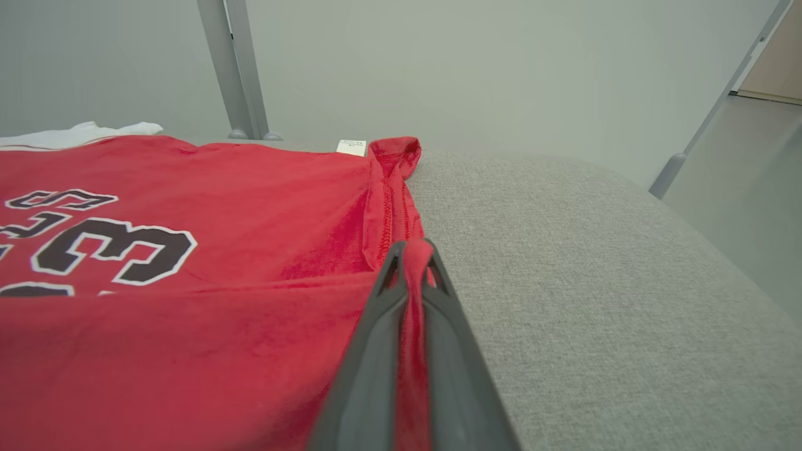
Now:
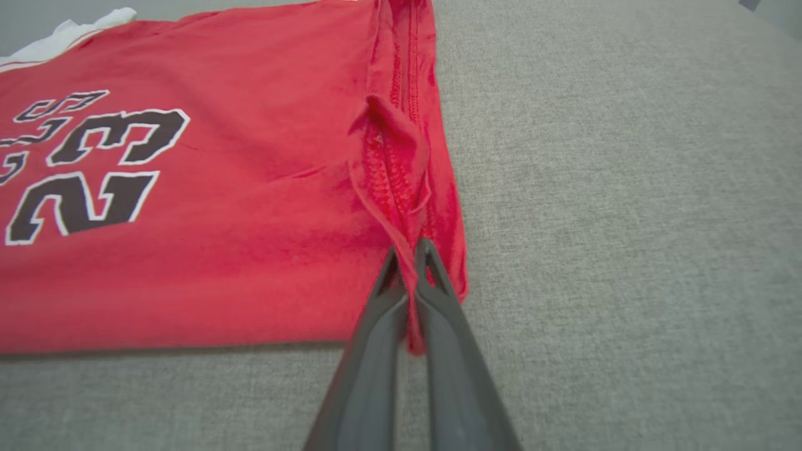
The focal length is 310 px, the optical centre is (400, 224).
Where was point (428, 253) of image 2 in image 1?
moved
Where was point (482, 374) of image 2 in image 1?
on the gripper
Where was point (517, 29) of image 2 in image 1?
[513, 274]
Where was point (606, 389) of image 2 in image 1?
out of view
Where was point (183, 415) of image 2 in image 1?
out of view
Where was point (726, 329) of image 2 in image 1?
out of view
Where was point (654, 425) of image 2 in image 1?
out of view
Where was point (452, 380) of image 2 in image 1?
on the gripper
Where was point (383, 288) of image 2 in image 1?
on the gripper
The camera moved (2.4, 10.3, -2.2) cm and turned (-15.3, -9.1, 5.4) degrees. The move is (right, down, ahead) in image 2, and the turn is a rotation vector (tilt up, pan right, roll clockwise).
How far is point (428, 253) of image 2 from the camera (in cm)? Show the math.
Same point in image 1: it moved, so can't triangulate
Depth ≈ 9.6 cm
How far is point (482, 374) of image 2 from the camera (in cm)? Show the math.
Same point in image 1: it moves with the camera, so can't triangulate
Depth ≈ 6.0 cm
